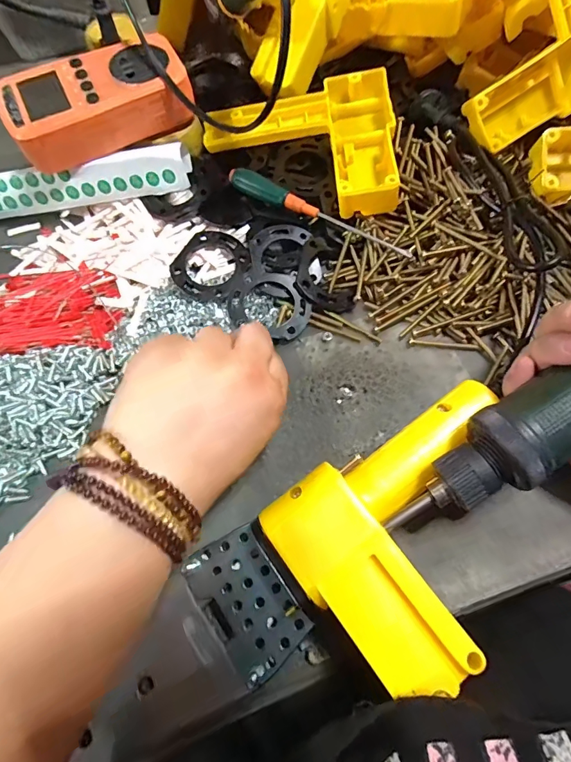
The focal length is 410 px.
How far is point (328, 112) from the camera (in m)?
0.293
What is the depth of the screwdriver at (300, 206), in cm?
30.4
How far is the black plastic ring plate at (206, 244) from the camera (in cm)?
30.2
